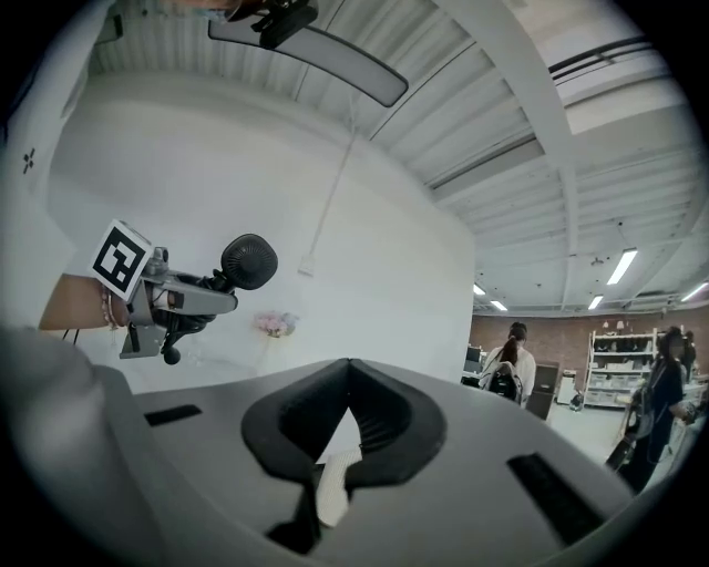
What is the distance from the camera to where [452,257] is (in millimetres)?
1596

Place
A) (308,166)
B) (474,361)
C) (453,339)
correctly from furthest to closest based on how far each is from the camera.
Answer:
(474,361) > (453,339) > (308,166)

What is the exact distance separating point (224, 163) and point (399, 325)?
1.497 meters

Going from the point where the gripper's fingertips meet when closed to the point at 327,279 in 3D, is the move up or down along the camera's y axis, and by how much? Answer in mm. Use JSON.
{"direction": "up", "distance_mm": 56}

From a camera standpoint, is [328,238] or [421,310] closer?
[328,238]

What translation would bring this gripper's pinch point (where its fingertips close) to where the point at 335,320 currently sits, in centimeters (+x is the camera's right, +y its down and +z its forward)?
(-10.0, 17.3, 81.0)

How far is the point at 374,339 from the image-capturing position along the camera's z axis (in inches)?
40.72

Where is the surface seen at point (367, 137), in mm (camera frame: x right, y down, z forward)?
(113, -1233, 1189)

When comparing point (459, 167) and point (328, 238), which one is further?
point (459, 167)

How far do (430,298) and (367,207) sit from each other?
2.938 feet

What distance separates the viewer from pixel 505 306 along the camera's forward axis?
396.2 centimetres

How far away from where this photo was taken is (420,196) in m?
1.434

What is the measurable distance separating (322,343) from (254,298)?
0.426m

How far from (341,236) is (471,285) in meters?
1.717

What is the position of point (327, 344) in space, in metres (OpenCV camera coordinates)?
(-0.147, 0.357, 0.880)

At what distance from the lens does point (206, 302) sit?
0.170 m

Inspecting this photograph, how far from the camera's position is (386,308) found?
3.602 ft

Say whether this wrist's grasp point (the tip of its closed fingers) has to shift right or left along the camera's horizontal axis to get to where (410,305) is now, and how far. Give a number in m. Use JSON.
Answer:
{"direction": "right", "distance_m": 0.430}

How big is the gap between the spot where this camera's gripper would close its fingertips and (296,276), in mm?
791

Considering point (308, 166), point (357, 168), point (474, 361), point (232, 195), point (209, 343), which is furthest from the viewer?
point (474, 361)

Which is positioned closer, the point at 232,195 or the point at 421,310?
the point at 232,195

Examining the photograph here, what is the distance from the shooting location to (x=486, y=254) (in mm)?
2355

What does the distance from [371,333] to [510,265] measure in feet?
10.207

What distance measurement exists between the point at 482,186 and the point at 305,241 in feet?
4.950

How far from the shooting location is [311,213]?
908 millimetres

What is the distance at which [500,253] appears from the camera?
7.180 feet

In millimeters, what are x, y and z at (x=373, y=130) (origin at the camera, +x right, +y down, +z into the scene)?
(163, -1239, 1101)
